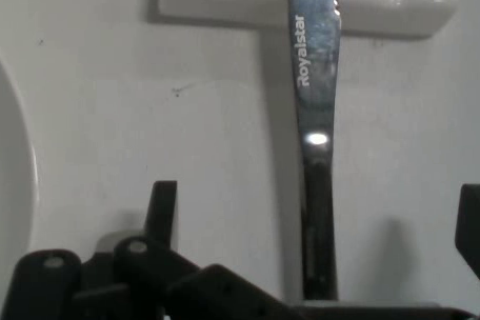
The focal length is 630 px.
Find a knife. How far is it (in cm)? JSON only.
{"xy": [314, 7], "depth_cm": 21.7}
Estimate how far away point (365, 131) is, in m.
0.23
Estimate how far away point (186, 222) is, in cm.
21.6
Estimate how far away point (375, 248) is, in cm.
21.9
